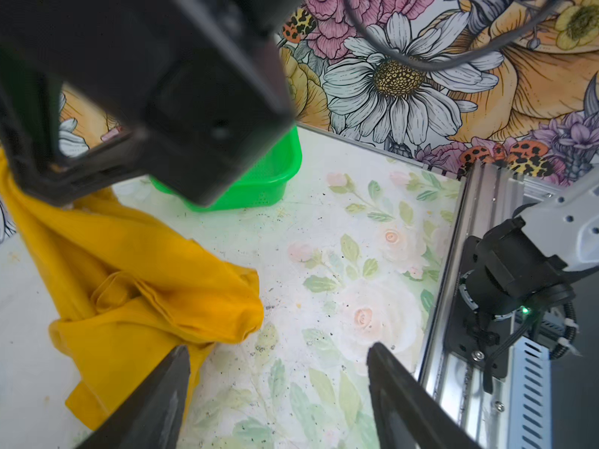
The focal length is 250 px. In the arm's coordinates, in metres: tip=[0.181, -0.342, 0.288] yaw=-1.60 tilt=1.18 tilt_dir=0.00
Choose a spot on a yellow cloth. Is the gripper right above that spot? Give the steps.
Yellow cloth: pixel (145, 295)
Spot straight below the gripper: (289, 420)
Gap right in the picture ≈ -0.075 m
Gap up in the picture ≈ 0.039 m
Picture right, in the arm's axes = (cos(yaw), sin(yaw)) = (cos(-1.60), sin(-1.60)) = (-0.029, -1.000)
Picture up, in the arm's axes = (-sin(yaw), cos(yaw)) = (1.000, -0.029)
Move = gap right × picture right + gap up × picture up = -0.075 × (-0.029, -1.000) + 0.039 × (1.000, -0.029) = (0.041, 0.074) m
Goal = tip + move = (0.181, -0.342) + (0.041, 0.074) = (0.222, -0.268) m
Length of the move = √(0.041² + 0.074²) = 0.085 m
Lined up (within 0.02 m)? 0.085 ≥ 0.02, so no
